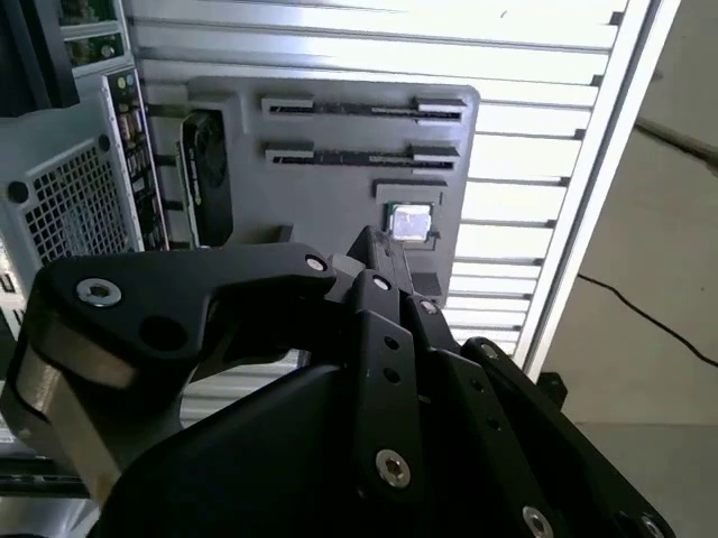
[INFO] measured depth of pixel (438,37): 12 inches
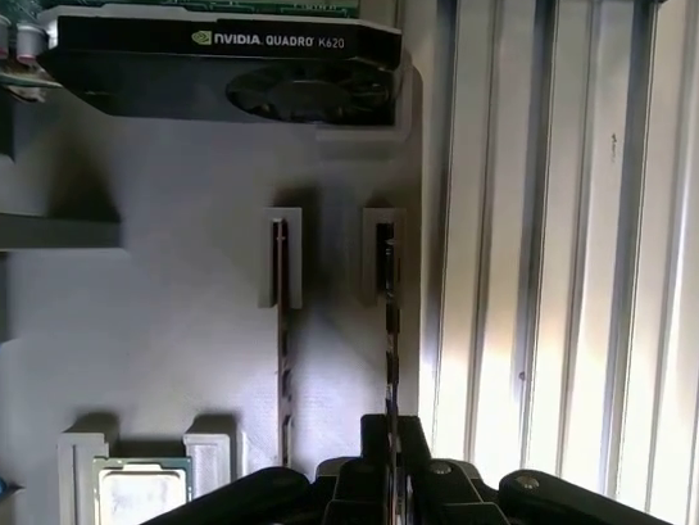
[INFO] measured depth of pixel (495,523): 3 inches
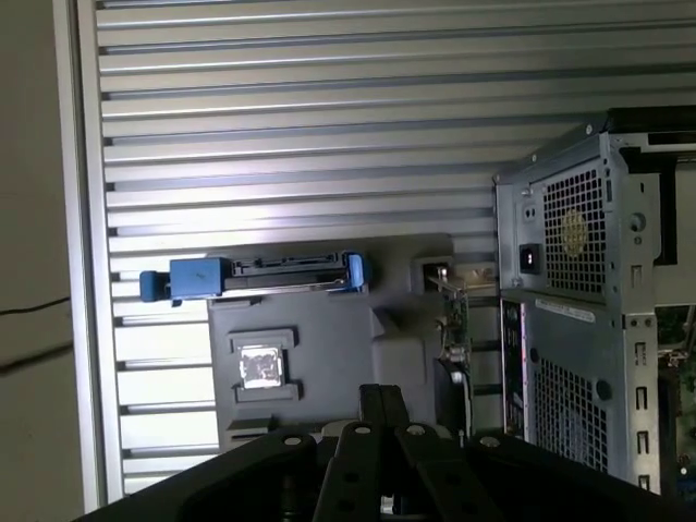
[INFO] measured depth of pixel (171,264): 9 inches
